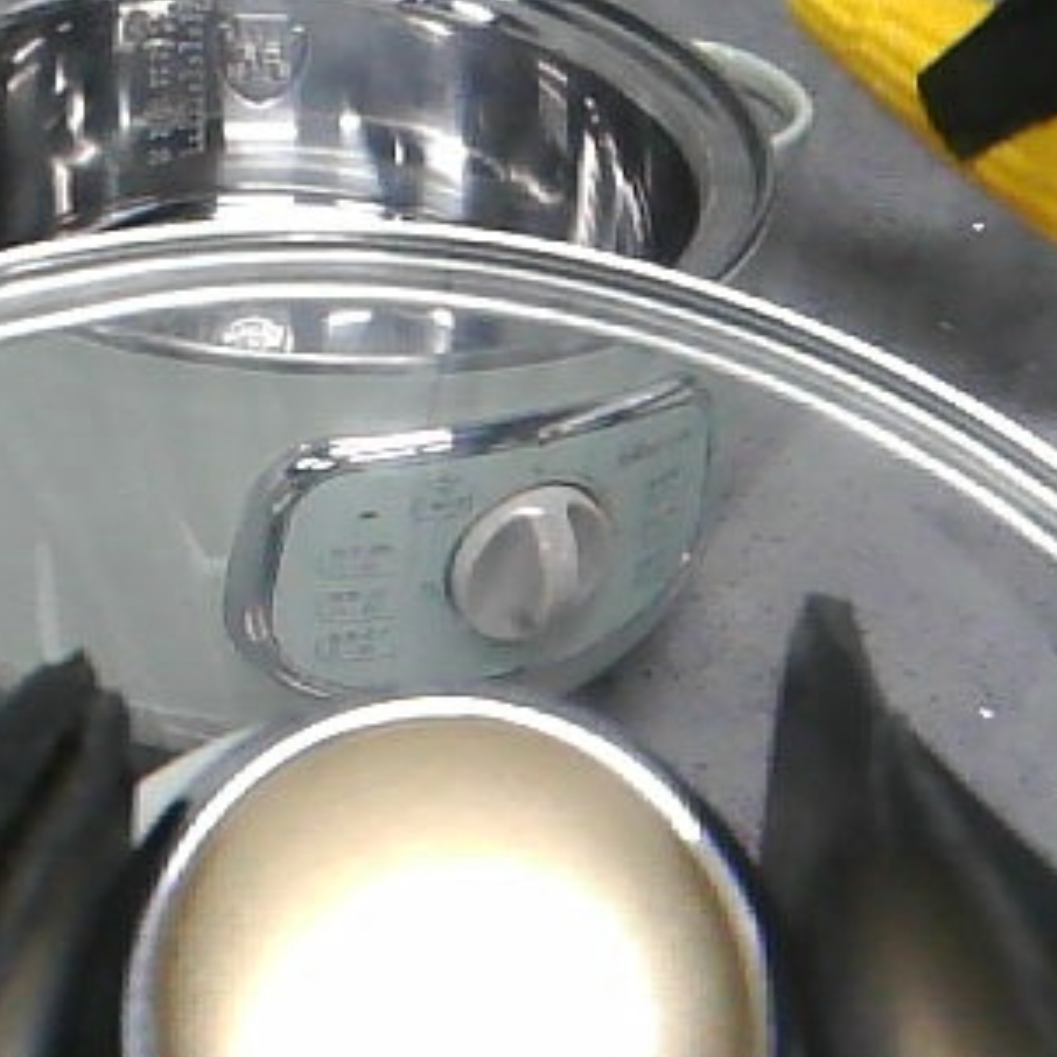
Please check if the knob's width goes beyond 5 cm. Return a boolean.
False
